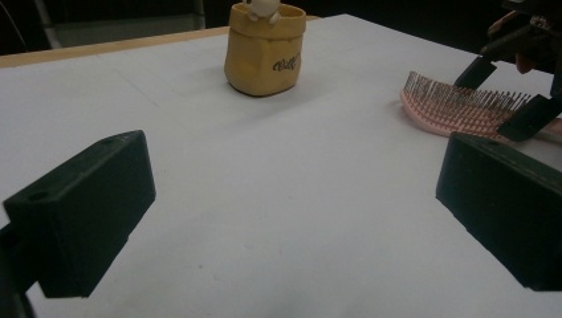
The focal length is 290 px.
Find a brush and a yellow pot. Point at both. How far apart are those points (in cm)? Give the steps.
Brush: at (447, 109), depth ~ 28.6 cm
Yellow pot: at (263, 62), depth ~ 28.2 cm
Offset in the image plane ~ 18.9 cm
Depth offset = 28.6 - 28.2 = 0.4 cm
Distance = sqrt(offset in the image plane**2 + depth offset**2) = sqrt(18.9**2 + 0.4**2) = 18.9 cm
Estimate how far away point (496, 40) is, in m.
0.291
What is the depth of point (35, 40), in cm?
127.8
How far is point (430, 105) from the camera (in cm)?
28.9
